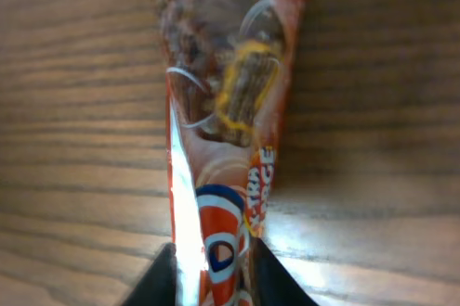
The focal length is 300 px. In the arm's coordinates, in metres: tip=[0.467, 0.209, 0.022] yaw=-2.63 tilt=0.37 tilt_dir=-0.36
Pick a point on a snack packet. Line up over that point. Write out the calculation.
Snack packet: at (227, 28)
Spot straight below the gripper: (206, 266)
Gap right in the picture ~ 0.005 m
Gap up in the picture ~ 0.070 m
Picture right, in the arm's axes = (cos(yaw), sin(yaw)) = (cos(-2.63), sin(-2.63)) = (-0.872, -0.490)
Picture up, in the arm's axes = (-sin(yaw), cos(yaw)) = (0.490, -0.872)
Move = gap right * picture right + gap up * picture up = 0.005 * (-0.872, -0.490) + 0.070 * (0.490, -0.872) = (0.030, -0.063) m
Goal = tip + move = (0.467, 0.209) + (0.030, -0.063) = (0.497, 0.146) m
Distance to move = sqrt(0.030**2 + (-0.063)**2) = 0.070 m
Lined up to begin with (within 0.02 m)? 0.070 >= 0.02, so no
